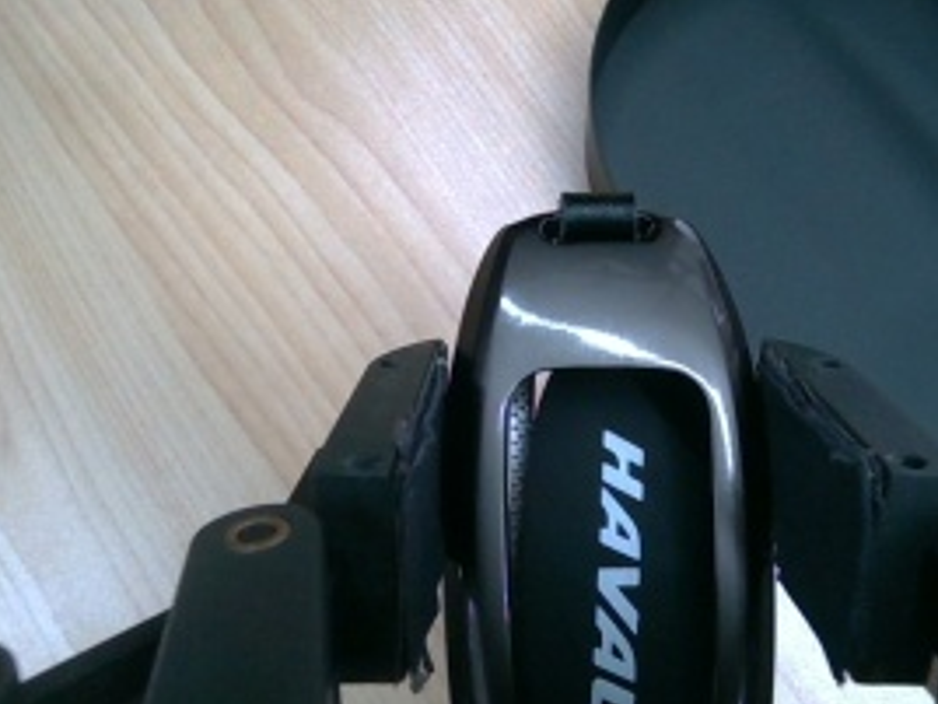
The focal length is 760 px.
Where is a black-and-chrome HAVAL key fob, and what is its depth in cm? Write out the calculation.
Location: (607, 541)
Edge pixels: (446, 485), (743, 485)
Apparent size = 743 − 446 = 297 px
Physical size ≈ 3.4 cm
Depth = focal length × physical size ÷ apparent size = 760 × 3.4 ÷ 297 = 8.7 cm
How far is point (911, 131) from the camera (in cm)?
22.5
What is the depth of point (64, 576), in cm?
19.8
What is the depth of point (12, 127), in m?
0.229
